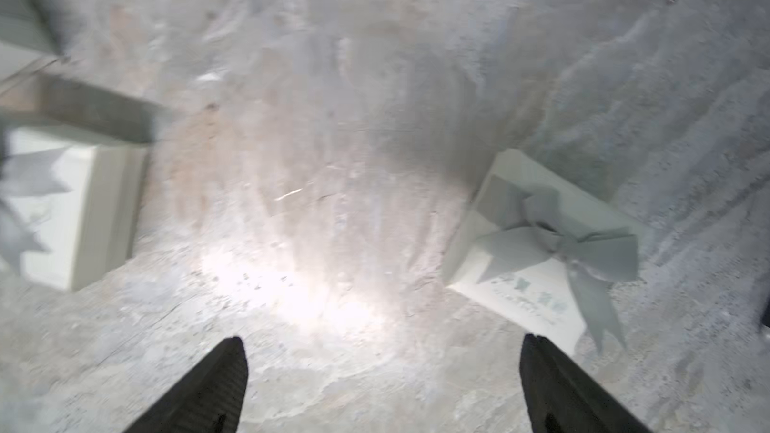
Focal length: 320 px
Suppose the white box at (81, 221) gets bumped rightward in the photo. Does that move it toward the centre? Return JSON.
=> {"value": "yes"}
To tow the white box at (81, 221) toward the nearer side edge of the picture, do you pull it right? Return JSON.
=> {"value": "no"}
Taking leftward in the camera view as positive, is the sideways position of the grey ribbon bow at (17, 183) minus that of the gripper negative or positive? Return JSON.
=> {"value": "positive"}
